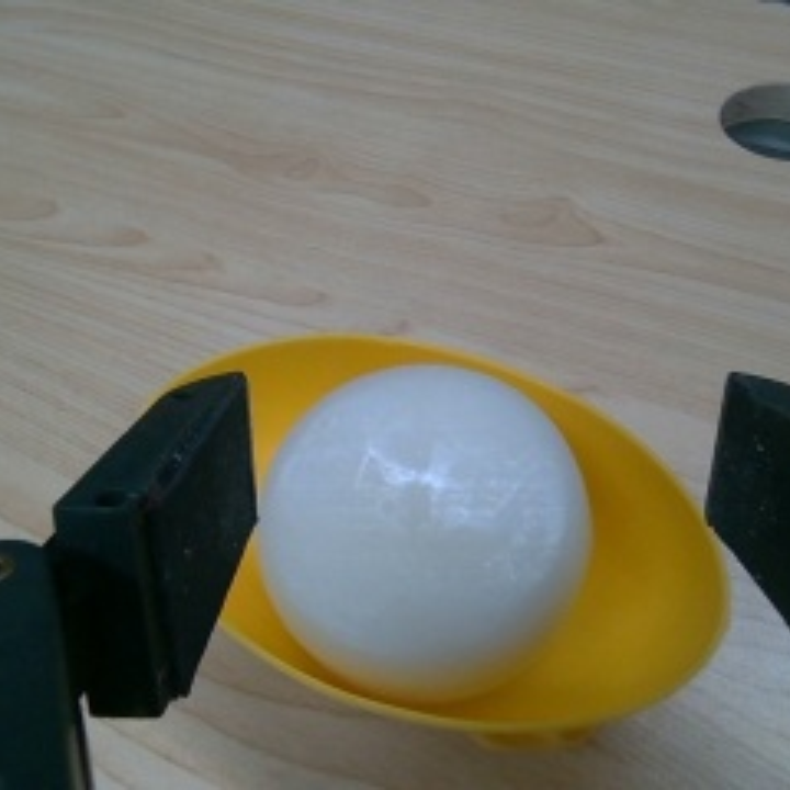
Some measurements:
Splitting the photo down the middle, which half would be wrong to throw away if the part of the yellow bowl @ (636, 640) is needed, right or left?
Right.

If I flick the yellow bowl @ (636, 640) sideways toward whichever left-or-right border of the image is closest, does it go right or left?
Right.

